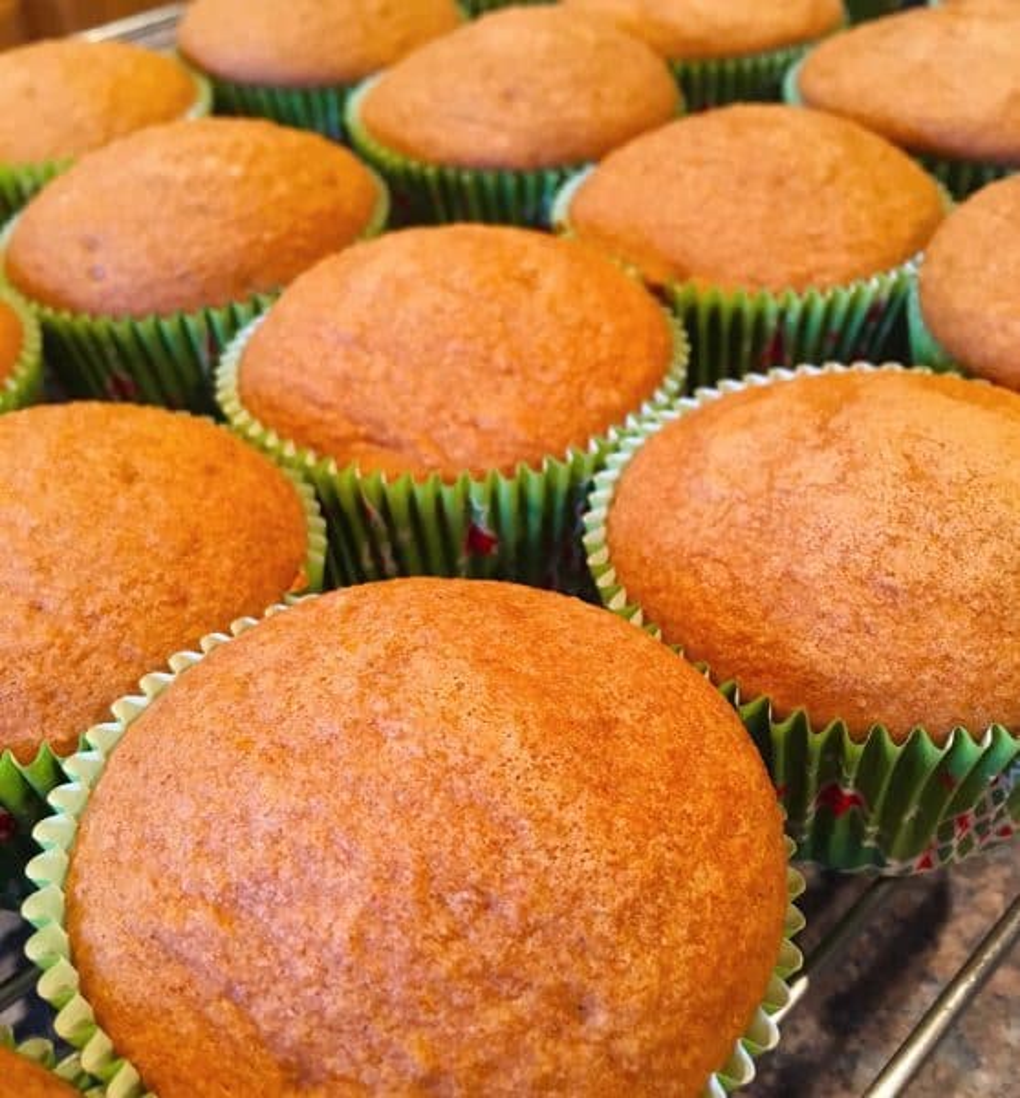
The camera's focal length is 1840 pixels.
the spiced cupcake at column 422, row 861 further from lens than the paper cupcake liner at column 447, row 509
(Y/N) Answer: N.
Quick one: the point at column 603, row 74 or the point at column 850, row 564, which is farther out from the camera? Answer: I think the point at column 603, row 74.
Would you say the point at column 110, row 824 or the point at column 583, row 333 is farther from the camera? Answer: It would be the point at column 583, row 333.
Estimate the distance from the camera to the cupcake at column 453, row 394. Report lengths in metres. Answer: Looks like 0.25 m.
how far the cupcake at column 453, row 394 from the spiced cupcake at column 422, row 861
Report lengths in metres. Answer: Just about 0.09 m.
